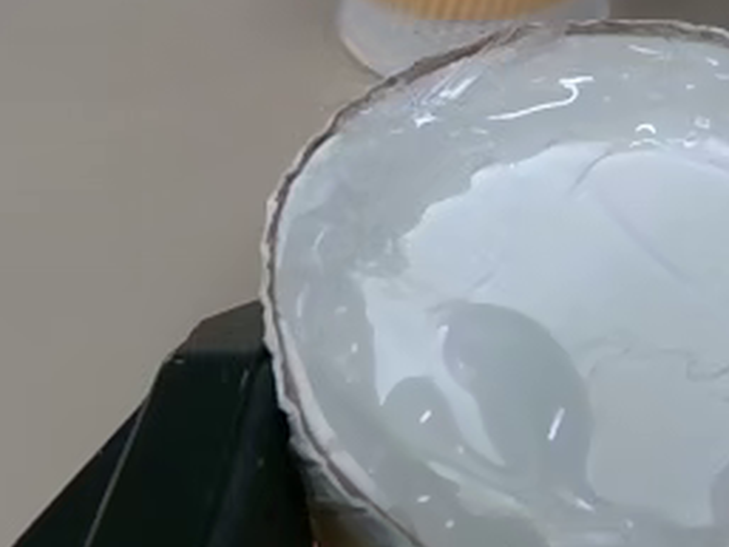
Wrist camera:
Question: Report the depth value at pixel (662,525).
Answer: It's roughly 6.6cm from the lens.

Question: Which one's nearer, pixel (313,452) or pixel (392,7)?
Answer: It looks like pixel (313,452) is nearer.

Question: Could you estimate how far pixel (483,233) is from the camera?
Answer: The camera is 8.1cm from pixel (483,233).

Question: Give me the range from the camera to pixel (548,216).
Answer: I'd estimate 8.1cm.

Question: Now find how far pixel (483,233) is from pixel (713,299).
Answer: 1.7cm

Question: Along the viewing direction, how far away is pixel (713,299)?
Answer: Estimated at 7.6cm.

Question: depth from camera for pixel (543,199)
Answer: It's 8.3cm away.

